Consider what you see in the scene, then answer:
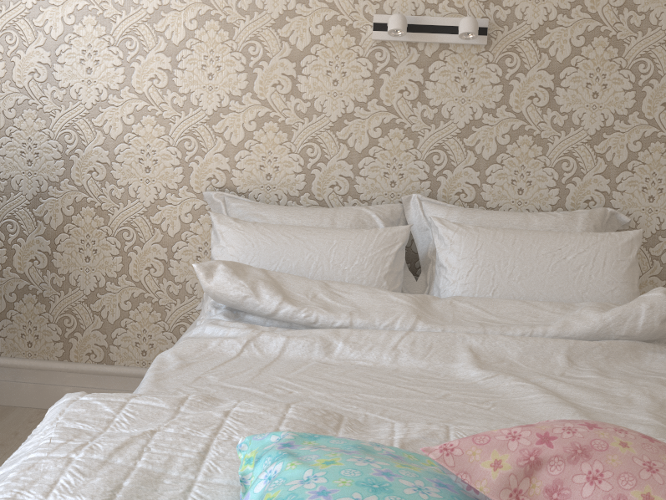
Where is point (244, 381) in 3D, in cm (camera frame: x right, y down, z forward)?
(-17, 25, 141)

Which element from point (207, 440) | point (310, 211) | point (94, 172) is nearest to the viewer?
point (207, 440)

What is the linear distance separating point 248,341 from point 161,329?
0.83 meters

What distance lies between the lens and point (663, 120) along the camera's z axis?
2102mm

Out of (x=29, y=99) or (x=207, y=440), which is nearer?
(x=207, y=440)

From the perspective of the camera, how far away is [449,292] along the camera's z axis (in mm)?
1877

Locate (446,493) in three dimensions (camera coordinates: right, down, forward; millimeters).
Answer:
(113, 241, 754)

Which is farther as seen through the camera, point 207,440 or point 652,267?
point 652,267

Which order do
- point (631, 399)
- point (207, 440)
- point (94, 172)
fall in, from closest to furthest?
1. point (207, 440)
2. point (631, 399)
3. point (94, 172)

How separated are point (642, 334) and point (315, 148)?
1020 millimetres

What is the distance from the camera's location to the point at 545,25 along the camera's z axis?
2070mm

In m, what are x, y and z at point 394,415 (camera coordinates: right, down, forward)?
(0.11, 0.28, 1.29)

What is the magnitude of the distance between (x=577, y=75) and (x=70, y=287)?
1.65 m

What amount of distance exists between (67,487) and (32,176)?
155 cm

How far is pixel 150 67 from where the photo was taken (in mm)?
2154

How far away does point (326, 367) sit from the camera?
151 centimetres

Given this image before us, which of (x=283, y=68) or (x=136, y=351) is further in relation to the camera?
(x=136, y=351)

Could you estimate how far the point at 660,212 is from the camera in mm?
2153

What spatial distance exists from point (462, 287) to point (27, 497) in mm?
1207

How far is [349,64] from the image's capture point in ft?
6.96

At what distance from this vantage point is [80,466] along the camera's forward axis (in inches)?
37.1

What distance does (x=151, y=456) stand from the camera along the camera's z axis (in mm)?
976

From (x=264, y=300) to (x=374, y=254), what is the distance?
0.35m
